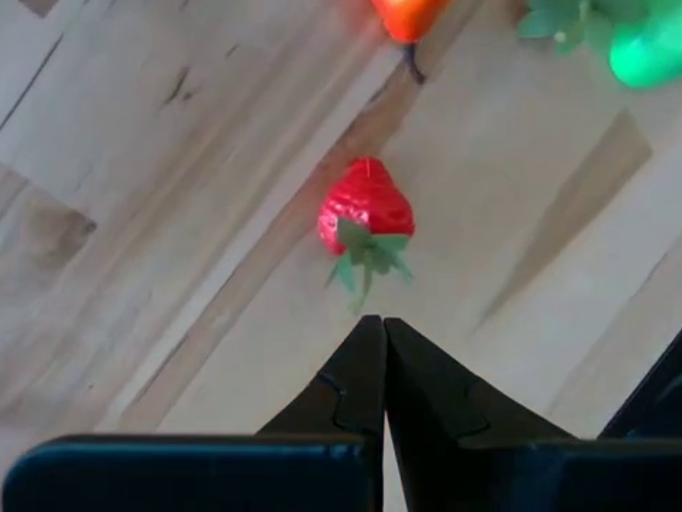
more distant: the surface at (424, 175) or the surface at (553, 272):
the surface at (553, 272)
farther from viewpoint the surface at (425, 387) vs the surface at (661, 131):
the surface at (661, 131)
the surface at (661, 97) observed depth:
21.1 centimetres
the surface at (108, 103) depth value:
13.4 centimetres
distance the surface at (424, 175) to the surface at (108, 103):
11.0 centimetres
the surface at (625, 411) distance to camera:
26.2 centimetres
